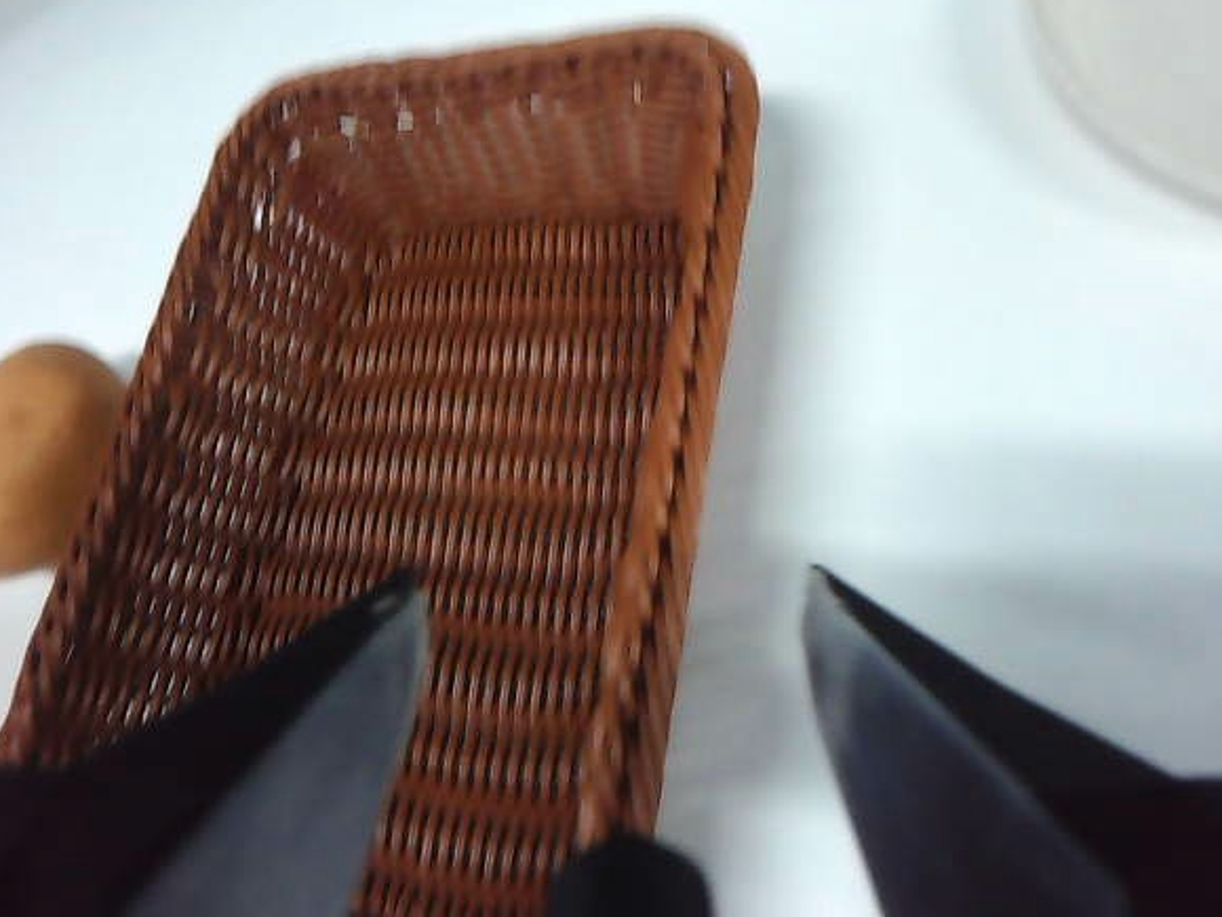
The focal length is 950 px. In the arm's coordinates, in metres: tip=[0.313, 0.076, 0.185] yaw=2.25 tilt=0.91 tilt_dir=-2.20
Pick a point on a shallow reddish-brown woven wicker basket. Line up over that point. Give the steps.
Shallow reddish-brown woven wicker basket: pixel (437, 348)
Spot straight below the gripper: (798, 792)
Error right in the image ~ -0.115 m
Error up in the image ~ 0.151 m
Image right, in the arm's axes = (cos(yaw), sin(yaw)) = (cos(2.25), sin(2.25)) = (-0.628, 0.778)
Image up, in the arm's axes = (-sin(yaw), cos(yaw)) = (-0.778, -0.628)
Move = error right * image right + error up * image up = -0.115 * (-0.628, 0.778) + 0.151 * (-0.778, -0.628) = (-0.045, -0.184) m
New position = tip + move = (0.313, 0.076) + (-0.045, -0.184) = (0.268, -0.108) m
Distance to move = sqrt((-0.045)**2 + (-0.184)**2) = 0.189 m
Already lined up (within 0.02 m)? 0.189 >= 0.02, so no
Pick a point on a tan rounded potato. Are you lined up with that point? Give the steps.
Tan rounded potato: pixel (20, 447)
Spot straight below the gripper: (798, 792)
Error right in the image ~ -0.248 m
Error up in the image ~ 0.109 m
Image right, in the arm's axes = (cos(yaw), sin(yaw)) = (cos(2.25), sin(2.25)) = (-0.628, 0.778)
Image up, in the arm's axes = (-sin(yaw), cos(yaw)) = (-0.778, -0.628)
Move = error right * image right + error up * image up = -0.248 * (-0.628, 0.778) + 0.109 * (-0.778, -0.628) = (0.071, -0.261) m
New position = tip + move = (0.313, 0.076) + (0.071, -0.261) = (0.384, -0.185) m
Distance to move = sqrt(0.071**2 + (-0.261)**2) = 0.270 m
Lined up (within 0.02 m)? 0.270 >= 0.02, so no
